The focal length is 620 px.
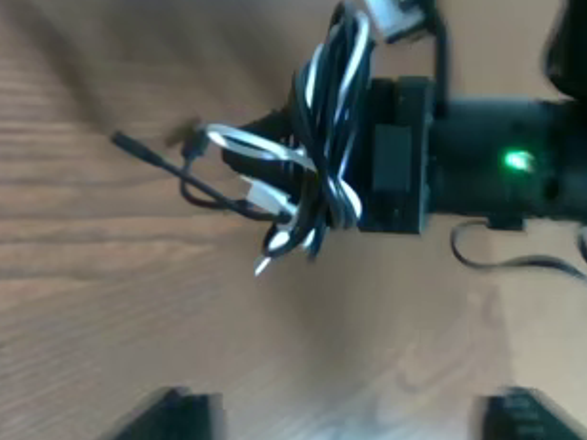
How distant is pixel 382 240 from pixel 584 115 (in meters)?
0.42

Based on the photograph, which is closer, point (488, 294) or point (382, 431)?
point (382, 431)

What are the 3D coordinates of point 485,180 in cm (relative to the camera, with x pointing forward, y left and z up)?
(25.9, -8.2, 1.7)

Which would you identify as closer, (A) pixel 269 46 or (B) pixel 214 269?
(B) pixel 214 269

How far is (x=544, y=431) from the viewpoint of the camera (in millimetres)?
74

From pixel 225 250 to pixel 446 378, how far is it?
0.43 m

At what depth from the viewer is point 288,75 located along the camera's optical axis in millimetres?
549

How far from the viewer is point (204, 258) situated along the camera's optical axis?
16.90 inches

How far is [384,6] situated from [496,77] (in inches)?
28.80

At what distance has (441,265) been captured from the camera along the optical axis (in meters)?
0.80

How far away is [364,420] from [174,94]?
0.34 meters

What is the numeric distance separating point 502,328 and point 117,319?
2.528 feet

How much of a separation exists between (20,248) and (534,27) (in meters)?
0.82

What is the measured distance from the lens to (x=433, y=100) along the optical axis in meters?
0.25

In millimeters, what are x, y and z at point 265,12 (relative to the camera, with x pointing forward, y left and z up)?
(533, 23, 179)

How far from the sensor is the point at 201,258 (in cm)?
42.6

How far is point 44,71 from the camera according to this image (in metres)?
0.34

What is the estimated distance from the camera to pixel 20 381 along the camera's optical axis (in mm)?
311

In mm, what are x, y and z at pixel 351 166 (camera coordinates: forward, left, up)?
(260, -25, 23)

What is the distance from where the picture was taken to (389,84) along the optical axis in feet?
0.85

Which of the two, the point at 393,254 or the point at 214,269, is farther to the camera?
the point at 393,254

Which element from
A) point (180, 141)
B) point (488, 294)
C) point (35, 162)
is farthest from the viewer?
point (488, 294)

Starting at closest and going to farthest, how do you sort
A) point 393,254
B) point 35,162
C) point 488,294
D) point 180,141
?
point 35,162 < point 180,141 < point 393,254 < point 488,294
